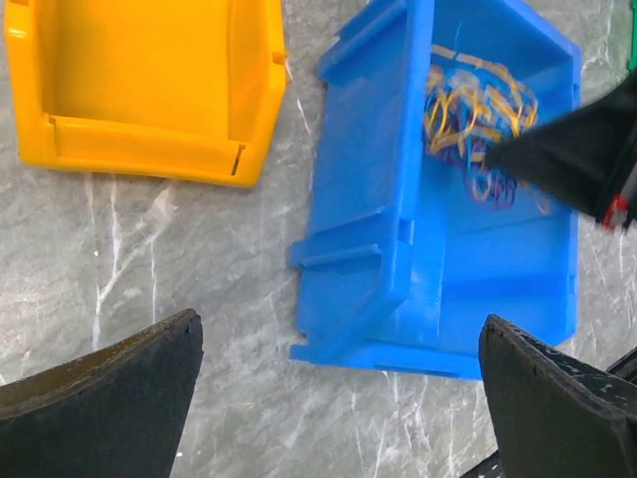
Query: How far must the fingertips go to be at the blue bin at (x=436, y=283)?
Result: About 244 millimetres
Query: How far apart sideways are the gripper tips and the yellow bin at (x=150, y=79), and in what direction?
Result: 125 millimetres to the left
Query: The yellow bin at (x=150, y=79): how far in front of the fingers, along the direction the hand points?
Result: About 190 millimetres
